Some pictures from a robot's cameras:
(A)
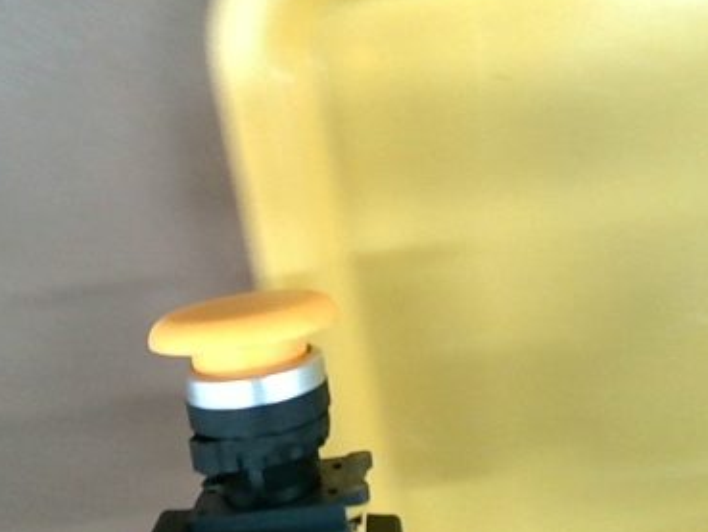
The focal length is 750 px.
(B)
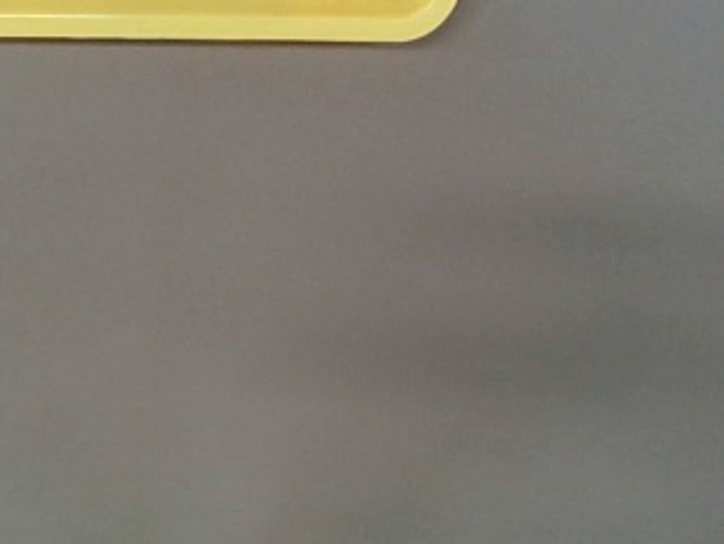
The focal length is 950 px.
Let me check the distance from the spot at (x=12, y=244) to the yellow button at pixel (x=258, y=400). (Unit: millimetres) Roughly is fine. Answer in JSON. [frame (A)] {"estimate_mm": 121}
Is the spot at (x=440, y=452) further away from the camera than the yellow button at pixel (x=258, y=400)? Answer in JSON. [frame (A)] {"estimate": true}
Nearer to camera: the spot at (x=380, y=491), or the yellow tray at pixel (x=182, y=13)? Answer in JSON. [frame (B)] {"estimate": "yellow tray at pixel (x=182, y=13)"}
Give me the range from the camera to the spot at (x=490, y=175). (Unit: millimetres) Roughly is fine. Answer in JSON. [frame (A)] {"estimate_mm": 227}
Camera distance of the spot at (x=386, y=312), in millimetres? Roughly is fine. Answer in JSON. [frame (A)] {"estimate_mm": 235}
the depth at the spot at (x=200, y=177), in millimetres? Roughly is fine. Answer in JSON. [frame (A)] {"estimate_mm": 221}
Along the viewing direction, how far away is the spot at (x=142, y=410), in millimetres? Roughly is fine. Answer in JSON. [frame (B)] {"estimate_mm": 656}
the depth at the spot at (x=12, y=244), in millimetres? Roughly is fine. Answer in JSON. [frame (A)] {"estimate_mm": 222}
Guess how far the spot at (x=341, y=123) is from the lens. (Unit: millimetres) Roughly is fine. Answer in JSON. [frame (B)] {"estimate_mm": 602}
